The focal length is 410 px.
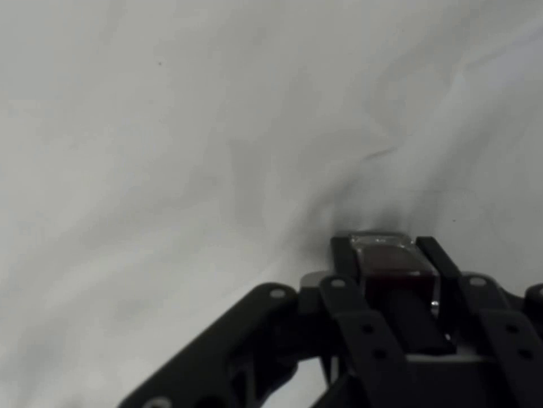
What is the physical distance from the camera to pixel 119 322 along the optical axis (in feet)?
0.65

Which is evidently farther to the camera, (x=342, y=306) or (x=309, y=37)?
(x=309, y=37)

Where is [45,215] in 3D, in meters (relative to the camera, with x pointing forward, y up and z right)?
(0.188, -0.005, -0.096)

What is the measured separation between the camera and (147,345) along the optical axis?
20.0 cm

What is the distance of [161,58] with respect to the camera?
16.7cm

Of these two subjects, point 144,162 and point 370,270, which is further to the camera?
point 144,162

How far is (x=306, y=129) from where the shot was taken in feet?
0.55

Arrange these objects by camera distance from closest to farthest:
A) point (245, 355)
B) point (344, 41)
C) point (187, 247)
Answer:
point (245, 355) < point (344, 41) < point (187, 247)

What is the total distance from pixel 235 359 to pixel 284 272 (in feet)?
0.30

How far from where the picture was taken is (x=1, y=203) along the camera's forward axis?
7.42 inches

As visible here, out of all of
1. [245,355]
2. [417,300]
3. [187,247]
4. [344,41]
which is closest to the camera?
[245,355]

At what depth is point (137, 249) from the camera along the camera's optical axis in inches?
7.40

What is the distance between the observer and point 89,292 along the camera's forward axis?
19.6cm

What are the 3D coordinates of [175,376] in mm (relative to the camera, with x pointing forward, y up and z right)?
(90, -36, -20)

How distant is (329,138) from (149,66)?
0.251 ft

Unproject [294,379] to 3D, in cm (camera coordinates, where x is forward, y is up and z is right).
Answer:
(19.7, -8.4, 1.1)

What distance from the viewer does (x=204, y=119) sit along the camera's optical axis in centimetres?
17.1

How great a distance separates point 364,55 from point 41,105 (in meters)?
0.13

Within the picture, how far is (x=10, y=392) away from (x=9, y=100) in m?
0.14

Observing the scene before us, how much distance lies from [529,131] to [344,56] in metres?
0.08

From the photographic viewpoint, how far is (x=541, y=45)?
0.499 ft

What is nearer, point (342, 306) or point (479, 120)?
point (342, 306)

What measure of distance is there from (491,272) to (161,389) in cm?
15.0
